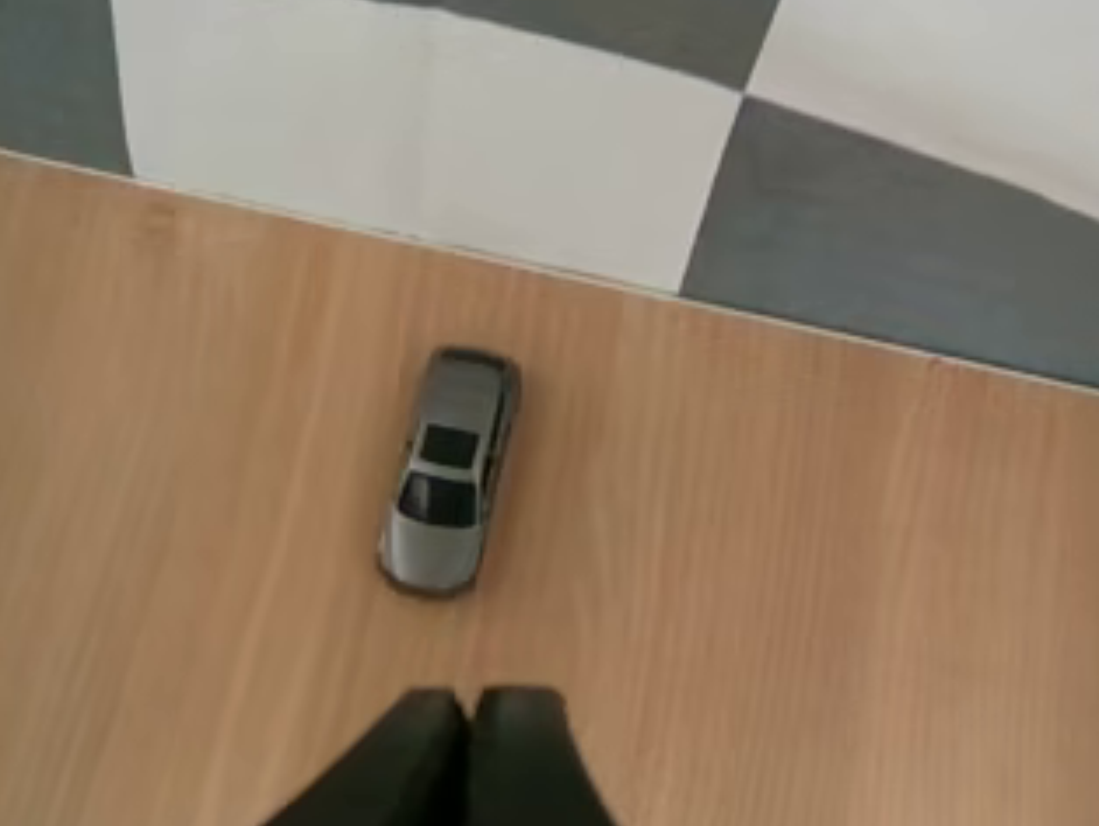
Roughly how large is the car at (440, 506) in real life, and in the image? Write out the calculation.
Actual span ≈ 6.4 cm
Edge pixels: (419, 593), (480, 352)
Span in the image = √((480 − 419)² + (593 − 352)²) = 249 px
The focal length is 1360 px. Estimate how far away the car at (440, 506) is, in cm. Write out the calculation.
Distance from the camera = focal length × actual span / span in the image = 1360 × 6.4 / 249 = 35.0 cm
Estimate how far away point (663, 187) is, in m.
0.361
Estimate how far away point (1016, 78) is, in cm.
29.2
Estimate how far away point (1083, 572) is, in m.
0.385
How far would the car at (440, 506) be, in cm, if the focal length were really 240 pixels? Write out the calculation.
Distance from the camera = focal length × actual span / span in the image = 240 × 6.4 / 249 = 6.2 cm
